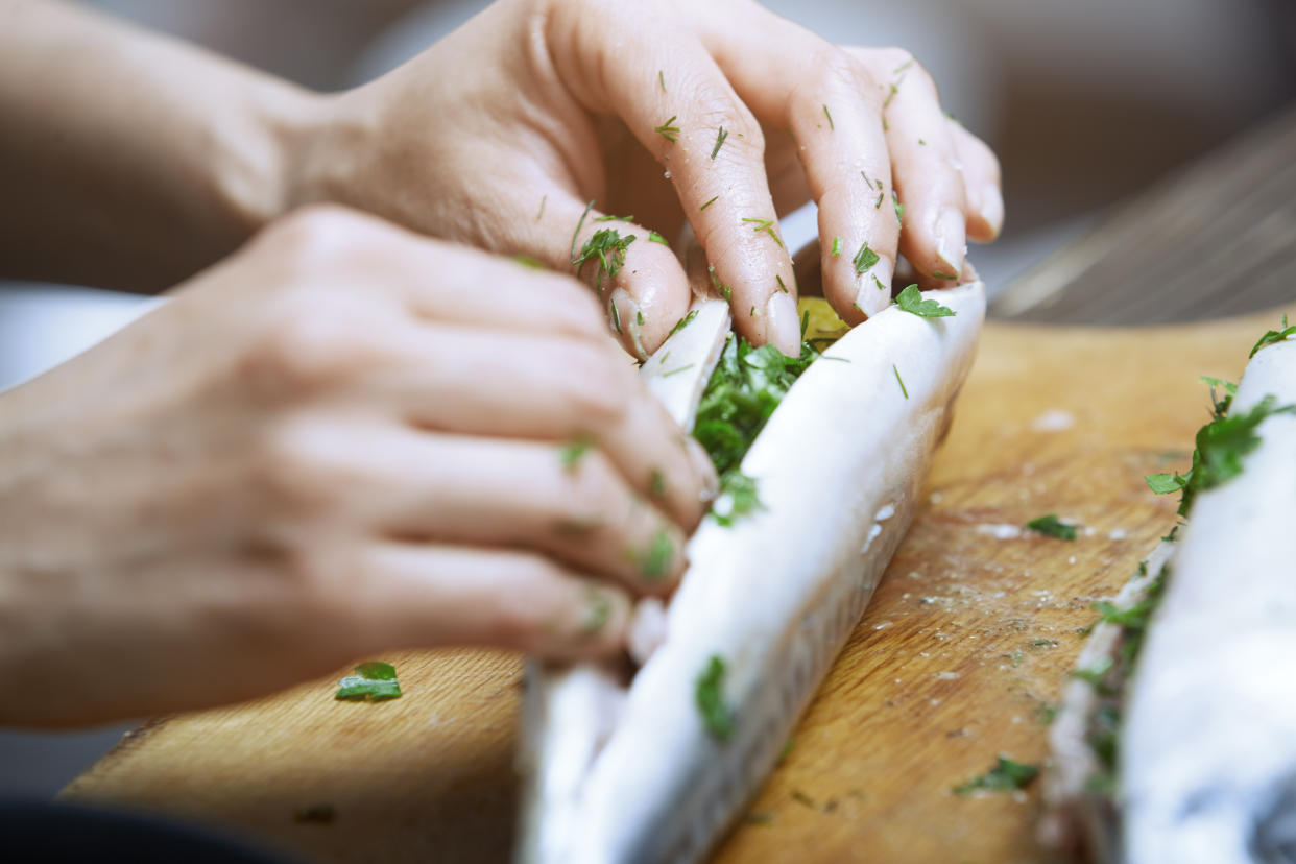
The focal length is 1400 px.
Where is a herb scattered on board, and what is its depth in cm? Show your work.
Position in the image: (1001, 777)
Endpoints: (954, 789), (1038, 767)
Apparent span = √((1038 - 954)² + (789 - 767)²) = 87 px
True span ≈ 1.8 cm
Distance = focal length · true span / apparent span = 1400 · 1.8 / 87 = 29.0 cm
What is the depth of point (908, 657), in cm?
34.2
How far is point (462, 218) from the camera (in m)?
0.421
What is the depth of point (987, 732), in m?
0.308
